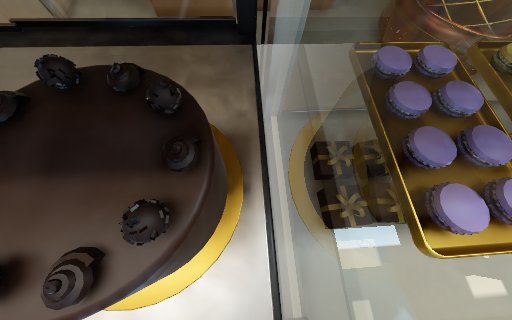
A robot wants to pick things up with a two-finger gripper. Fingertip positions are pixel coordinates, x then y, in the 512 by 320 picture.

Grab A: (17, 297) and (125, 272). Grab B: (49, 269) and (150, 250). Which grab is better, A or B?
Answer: A

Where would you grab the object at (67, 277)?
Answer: [[24, 258], [126, 299]]

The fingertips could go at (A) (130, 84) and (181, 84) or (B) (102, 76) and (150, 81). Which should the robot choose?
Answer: B

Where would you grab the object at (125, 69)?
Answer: [[111, 65], [144, 92]]

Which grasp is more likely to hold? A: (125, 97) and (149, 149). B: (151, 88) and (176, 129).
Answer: B

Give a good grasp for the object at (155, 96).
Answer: [[149, 124], [186, 85]]

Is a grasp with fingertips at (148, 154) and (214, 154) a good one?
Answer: Yes

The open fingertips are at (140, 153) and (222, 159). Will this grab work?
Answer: Yes

